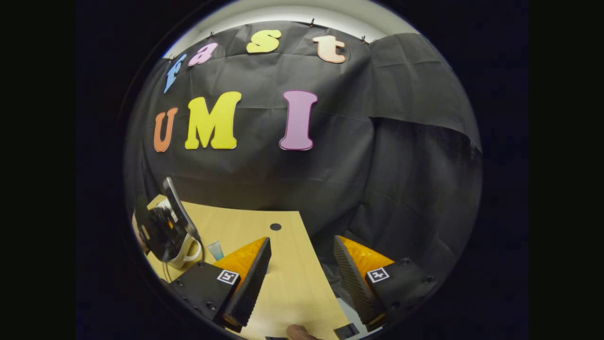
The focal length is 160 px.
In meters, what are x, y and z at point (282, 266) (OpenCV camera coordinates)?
(-0.060, 0.341, 0.492)

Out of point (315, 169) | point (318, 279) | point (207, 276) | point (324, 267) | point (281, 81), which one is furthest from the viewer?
point (324, 267)

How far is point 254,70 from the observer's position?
0.543 m

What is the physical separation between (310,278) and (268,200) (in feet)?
1.657

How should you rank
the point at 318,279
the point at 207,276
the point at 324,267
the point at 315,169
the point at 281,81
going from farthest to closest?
1. the point at 324,267
2. the point at 315,169
3. the point at 281,81
4. the point at 318,279
5. the point at 207,276

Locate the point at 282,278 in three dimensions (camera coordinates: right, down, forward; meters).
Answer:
(-0.056, 0.363, 0.432)

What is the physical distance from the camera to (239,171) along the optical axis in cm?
70.9

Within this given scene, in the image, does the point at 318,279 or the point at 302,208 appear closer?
the point at 318,279

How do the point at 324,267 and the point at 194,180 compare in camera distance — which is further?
the point at 324,267

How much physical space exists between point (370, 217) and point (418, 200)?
377 mm

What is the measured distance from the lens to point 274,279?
424mm

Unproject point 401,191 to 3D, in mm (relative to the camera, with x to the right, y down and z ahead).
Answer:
(568, 44, 722)

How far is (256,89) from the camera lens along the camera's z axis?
581 mm

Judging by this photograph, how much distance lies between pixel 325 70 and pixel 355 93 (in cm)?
23.4

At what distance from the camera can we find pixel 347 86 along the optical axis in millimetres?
666

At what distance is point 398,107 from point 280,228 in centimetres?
93.0

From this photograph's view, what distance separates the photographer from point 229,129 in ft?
2.073

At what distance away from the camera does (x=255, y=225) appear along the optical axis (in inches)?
27.88

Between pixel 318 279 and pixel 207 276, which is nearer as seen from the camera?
pixel 207 276

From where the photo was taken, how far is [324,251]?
3.665ft

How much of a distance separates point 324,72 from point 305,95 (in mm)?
202

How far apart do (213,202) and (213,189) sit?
0.308ft

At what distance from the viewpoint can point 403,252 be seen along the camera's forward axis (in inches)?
27.21
